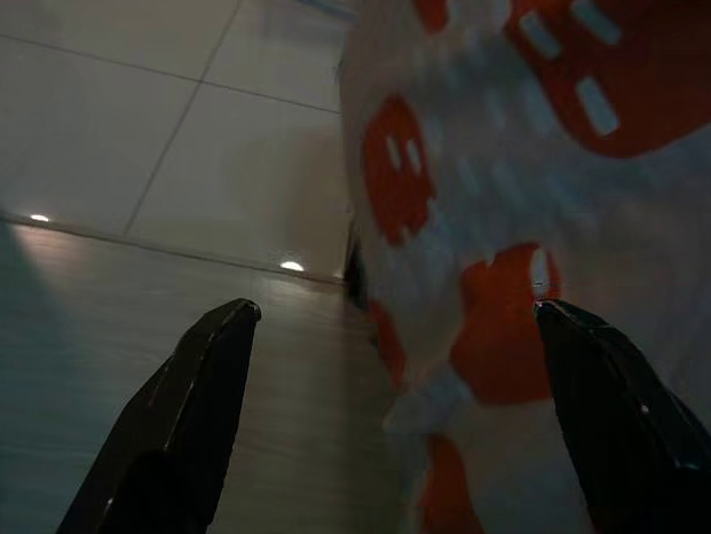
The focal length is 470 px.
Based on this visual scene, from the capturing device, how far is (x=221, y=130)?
0.883m

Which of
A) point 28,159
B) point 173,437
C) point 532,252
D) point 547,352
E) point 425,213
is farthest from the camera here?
point 28,159

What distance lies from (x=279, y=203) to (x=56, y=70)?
0.504 meters

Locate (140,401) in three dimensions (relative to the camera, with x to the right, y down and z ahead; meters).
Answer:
(-0.033, 0.021, 0.073)

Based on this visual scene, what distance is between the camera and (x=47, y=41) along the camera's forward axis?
90.1cm

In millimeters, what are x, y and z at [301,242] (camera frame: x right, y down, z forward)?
(-96, -44, 838)

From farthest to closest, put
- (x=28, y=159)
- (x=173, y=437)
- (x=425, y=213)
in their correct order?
(x=28, y=159), (x=425, y=213), (x=173, y=437)

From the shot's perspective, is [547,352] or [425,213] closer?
[547,352]

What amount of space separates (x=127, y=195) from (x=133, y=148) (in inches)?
3.73

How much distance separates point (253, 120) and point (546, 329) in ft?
2.893

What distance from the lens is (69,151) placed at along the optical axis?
0.851m

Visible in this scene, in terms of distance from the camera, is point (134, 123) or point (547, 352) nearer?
point (547, 352)

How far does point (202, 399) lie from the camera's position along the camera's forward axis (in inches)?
3.10

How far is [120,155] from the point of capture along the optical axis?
857 millimetres

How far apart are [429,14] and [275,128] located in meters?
0.691

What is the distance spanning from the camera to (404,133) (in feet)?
0.907

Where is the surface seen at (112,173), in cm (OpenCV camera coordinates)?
(-44.0, -16.9, 84.7)

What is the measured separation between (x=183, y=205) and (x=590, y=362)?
33.04 inches

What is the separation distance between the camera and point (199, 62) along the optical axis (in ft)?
3.148

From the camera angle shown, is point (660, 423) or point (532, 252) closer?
point (660, 423)

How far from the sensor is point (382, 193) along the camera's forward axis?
0.935 feet

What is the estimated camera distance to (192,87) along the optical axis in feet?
3.072
